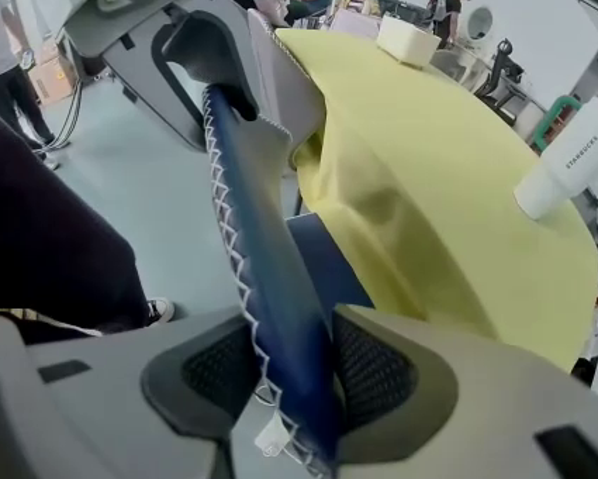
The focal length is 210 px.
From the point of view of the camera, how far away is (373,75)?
1.340 ft

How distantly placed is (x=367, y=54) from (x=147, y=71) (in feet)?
2.340

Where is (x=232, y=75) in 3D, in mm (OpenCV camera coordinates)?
(-55, -129, 134)

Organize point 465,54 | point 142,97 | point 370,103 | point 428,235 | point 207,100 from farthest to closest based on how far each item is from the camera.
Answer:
point 465,54
point 370,103
point 428,235
point 207,100
point 142,97

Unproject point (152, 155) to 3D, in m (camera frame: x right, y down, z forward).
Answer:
(-1.030, -0.546, 1.232)

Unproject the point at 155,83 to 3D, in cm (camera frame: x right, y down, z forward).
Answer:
(-9.4, -9.5, 9.8)

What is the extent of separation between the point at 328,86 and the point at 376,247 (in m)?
0.313

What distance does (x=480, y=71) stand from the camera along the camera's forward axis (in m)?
1.935

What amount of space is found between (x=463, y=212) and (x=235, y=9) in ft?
1.132

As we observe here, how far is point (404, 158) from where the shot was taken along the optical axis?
274mm

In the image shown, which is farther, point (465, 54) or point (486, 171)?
point (465, 54)

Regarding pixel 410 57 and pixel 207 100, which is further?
pixel 410 57

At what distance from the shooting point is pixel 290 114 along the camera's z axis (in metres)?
0.464

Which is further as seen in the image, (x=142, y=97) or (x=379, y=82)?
(x=379, y=82)

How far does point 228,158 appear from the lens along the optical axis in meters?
0.119

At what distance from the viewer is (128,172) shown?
3.753 ft

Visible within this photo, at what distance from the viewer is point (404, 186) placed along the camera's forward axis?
0.249 metres

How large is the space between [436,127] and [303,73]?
30.4 cm

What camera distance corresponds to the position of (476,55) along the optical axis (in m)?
1.786

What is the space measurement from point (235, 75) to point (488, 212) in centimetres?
37.4

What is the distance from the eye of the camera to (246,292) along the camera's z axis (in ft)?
0.317

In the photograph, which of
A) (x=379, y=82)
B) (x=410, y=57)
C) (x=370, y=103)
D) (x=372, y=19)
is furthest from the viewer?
(x=372, y=19)

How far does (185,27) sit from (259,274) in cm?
18.4
